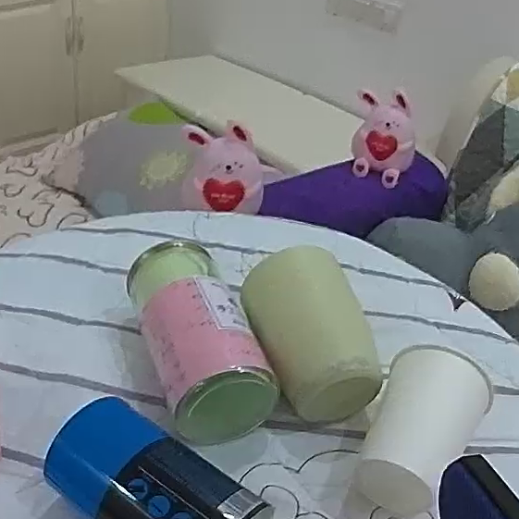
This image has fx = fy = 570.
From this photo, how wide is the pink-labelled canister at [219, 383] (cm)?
The span of the pink-labelled canister at [219, 383] from edge to edge is 6.2 cm.
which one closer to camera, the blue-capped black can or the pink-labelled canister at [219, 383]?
From the camera's viewpoint, the closer of the blue-capped black can and the pink-labelled canister at [219, 383] is the blue-capped black can.
